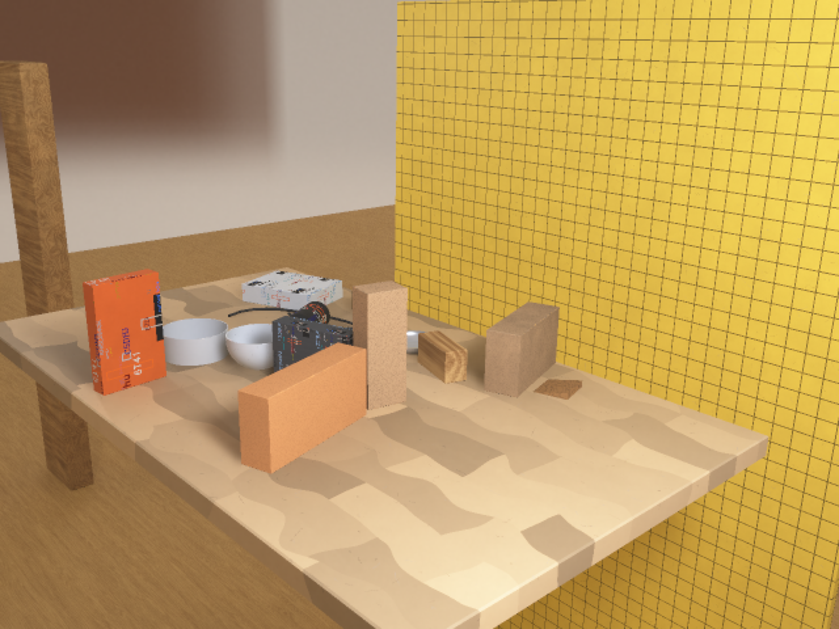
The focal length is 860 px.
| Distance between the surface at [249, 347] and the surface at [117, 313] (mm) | 185 |
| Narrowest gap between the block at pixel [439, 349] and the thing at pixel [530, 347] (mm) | 37 |
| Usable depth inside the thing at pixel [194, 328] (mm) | 35 |
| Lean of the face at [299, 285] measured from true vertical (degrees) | 90 |
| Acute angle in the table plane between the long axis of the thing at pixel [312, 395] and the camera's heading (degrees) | 31 |
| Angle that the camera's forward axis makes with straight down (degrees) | 72 |
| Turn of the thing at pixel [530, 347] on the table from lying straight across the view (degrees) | 62 |
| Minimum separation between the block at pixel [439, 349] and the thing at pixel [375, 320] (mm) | 79 |
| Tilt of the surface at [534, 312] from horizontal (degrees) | 0 |
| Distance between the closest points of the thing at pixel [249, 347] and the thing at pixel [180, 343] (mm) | 13 |
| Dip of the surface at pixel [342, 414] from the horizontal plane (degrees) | 90 |
